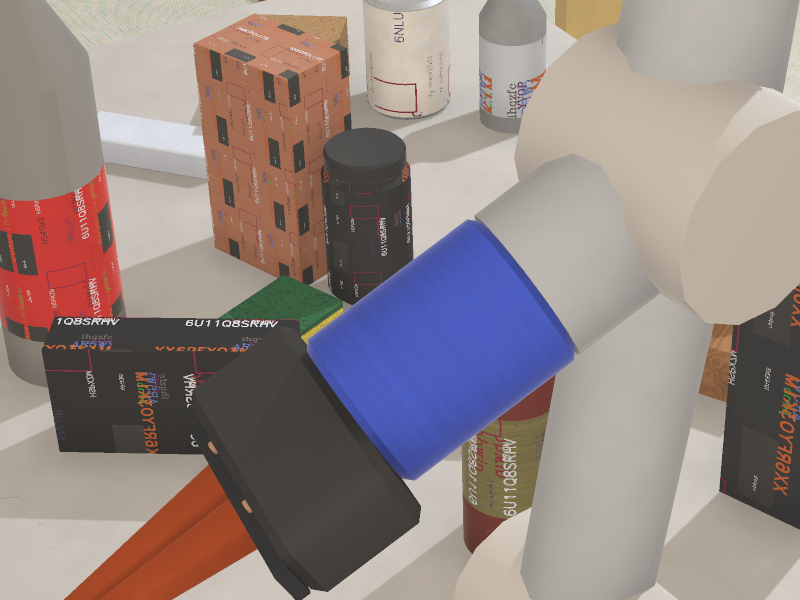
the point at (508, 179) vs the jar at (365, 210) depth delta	0.20 m
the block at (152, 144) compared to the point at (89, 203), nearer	The point at (89, 203)
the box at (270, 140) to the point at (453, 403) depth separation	0.69 m
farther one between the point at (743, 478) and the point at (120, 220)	The point at (120, 220)
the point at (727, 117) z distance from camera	0.62 m
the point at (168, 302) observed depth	1.38 m
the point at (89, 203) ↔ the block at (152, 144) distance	0.31 m
